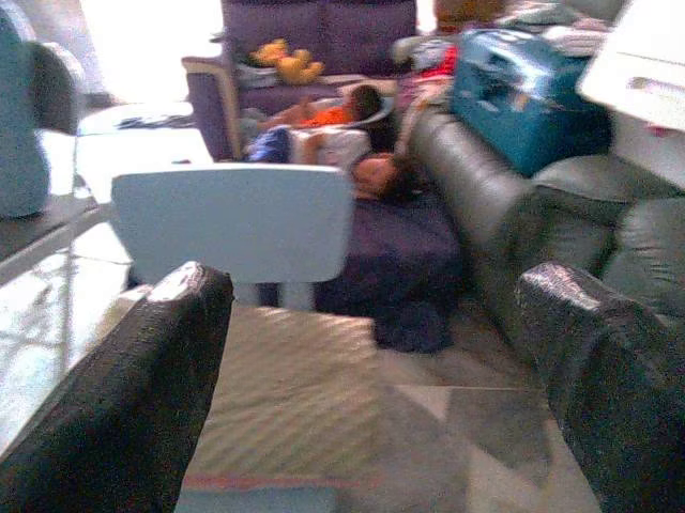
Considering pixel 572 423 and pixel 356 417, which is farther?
pixel 356 417

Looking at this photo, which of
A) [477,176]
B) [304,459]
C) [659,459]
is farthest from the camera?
[477,176]

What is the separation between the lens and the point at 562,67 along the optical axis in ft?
2.981

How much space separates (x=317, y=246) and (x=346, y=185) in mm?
108

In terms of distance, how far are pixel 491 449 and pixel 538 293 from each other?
3.304 ft

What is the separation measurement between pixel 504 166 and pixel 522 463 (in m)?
0.687

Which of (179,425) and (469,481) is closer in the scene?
(179,425)

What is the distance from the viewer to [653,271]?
623 mm

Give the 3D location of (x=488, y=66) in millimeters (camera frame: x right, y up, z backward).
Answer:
(395, 509, -1168)

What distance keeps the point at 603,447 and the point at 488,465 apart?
993mm

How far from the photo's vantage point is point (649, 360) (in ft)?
0.209

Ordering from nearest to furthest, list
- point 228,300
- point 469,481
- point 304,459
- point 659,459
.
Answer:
1. point 659,459
2. point 228,300
3. point 304,459
4. point 469,481

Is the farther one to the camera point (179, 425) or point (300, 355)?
point (300, 355)

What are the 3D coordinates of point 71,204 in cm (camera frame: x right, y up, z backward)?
(-62.6, 11.7, -100.0)

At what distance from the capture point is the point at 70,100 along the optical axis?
0.899 meters

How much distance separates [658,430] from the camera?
62 millimetres

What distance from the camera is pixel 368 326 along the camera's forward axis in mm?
729

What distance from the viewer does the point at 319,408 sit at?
1.893 feet

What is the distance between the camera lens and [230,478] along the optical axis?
546mm

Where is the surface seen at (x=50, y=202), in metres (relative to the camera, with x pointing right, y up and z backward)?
(-0.659, 0.119, -0.979)

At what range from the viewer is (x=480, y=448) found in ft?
3.152

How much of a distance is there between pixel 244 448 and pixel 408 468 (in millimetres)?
500

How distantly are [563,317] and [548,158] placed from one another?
3.314ft
